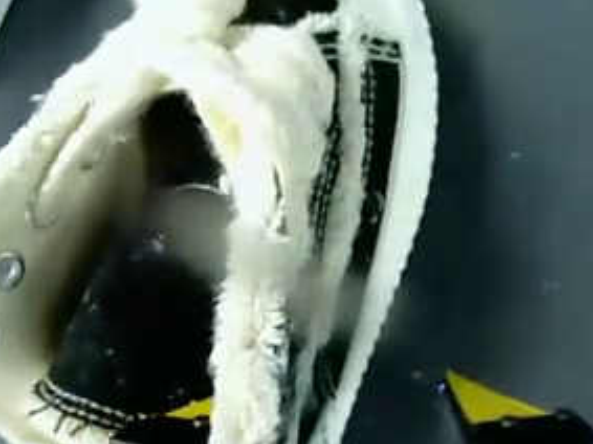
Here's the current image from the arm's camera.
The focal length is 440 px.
(1) What's the z-distance of the spot at (162, 63) from the camera, in centimetres?
Solution: approx. 7.8cm
(2) What's the z-distance of the spot at (256, 294) from the camera, in centimetres?
Solution: approx. 6.6cm
(3) What's the z-distance of the spot at (405, 49) from the camera, in centimetres?
Solution: approx. 10.6cm
